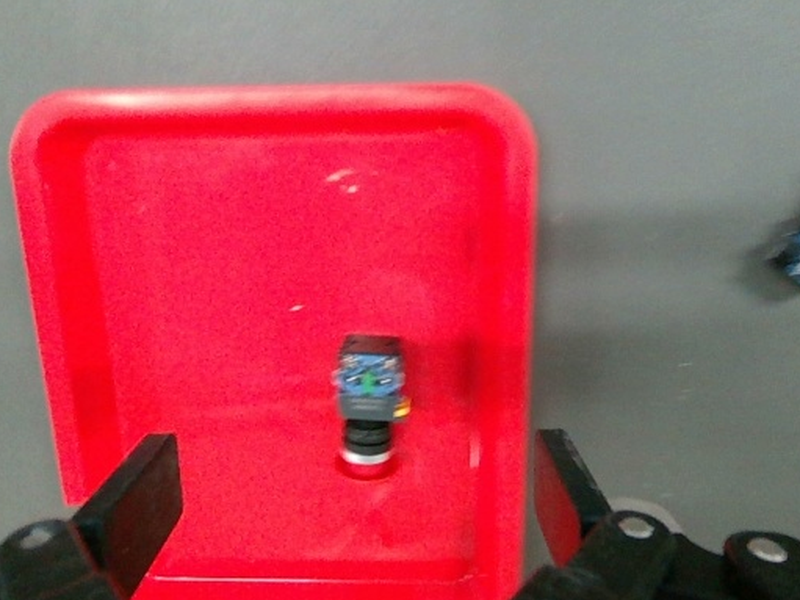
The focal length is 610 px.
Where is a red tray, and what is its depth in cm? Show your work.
Pixel: (213, 234)
Edges: (40, 353), (527, 346)
Size in pixels = √((527 − 40)² + (353 − 346)²) = 487 px
Physical size ≈ 26.8 cm
Depth = focal length × physical size ÷ size in pixels = 610 × 26.8 ÷ 487 = 33.6 cm
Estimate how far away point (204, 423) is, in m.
0.365
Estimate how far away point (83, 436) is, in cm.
35.0
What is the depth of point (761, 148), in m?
0.322
